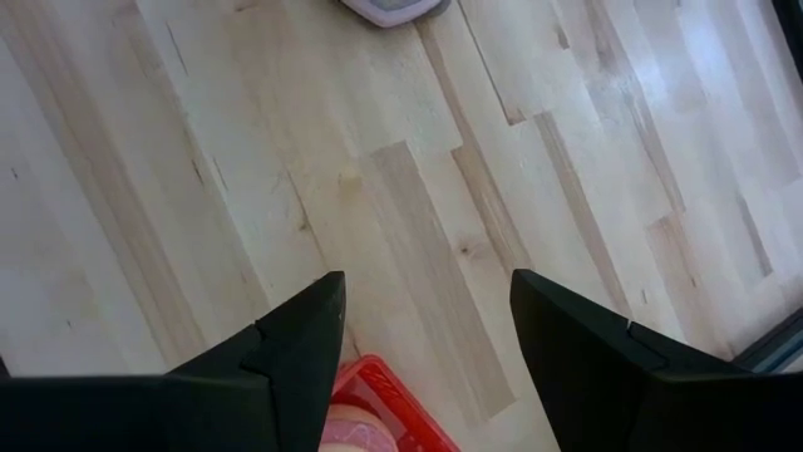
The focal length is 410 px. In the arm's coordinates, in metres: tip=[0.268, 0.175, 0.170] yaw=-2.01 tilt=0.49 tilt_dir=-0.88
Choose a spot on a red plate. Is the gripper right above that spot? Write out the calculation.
Red plate: at (375, 404)
Where the gripper would land: (357, 269)
Error right in the image ≈ 0.012 m
Error up in the image ≈ -0.091 m
Image right, in the arm's axes = (cos(yaw), sin(yaw)) = (cos(-2.01), sin(-2.01)) = (-0.425, -0.905)
Image up, in the arm's axes = (-sin(yaw), cos(yaw)) = (0.905, -0.425)
Move = error right × image right + error up × image up = 0.012 × (-0.425, -0.905) + (-0.091) × (0.905, -0.425) = (-0.087, 0.028) m
Target = tip + move = (0.268, 0.175) + (-0.087, 0.028) = (0.181, 0.203) m
Length of the move = √((-0.087)² + 0.028²) = 0.091 m
Lined up (within 0.02 m)? 0.091 ≥ 0.02, so no
